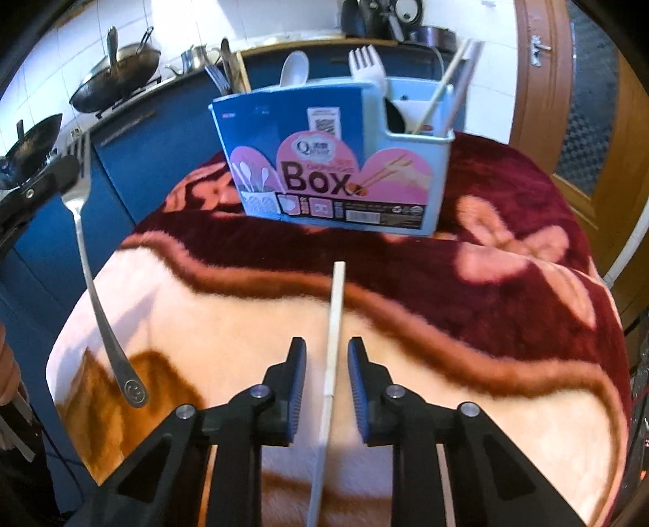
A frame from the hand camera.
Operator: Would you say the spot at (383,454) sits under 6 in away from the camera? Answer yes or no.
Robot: yes
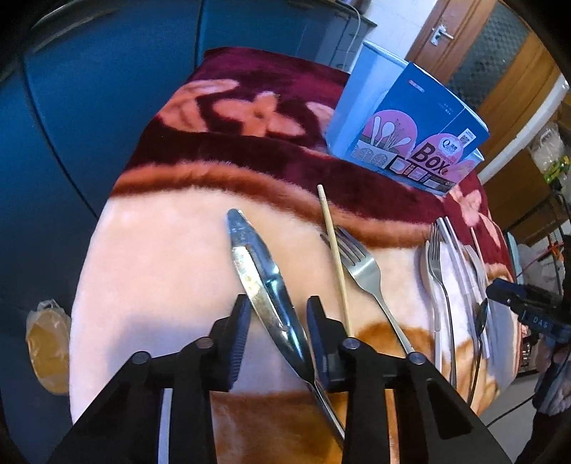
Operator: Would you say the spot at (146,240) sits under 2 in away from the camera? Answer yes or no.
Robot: no
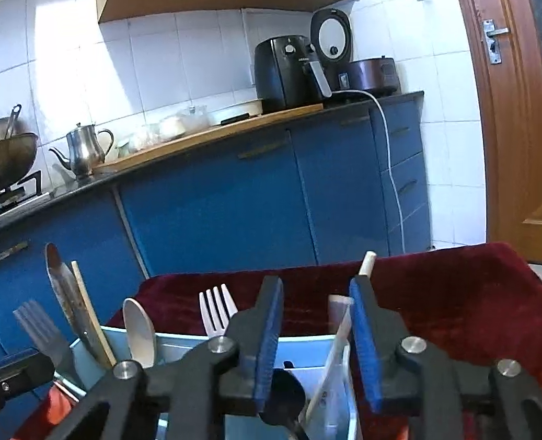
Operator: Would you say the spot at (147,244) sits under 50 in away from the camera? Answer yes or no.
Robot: yes
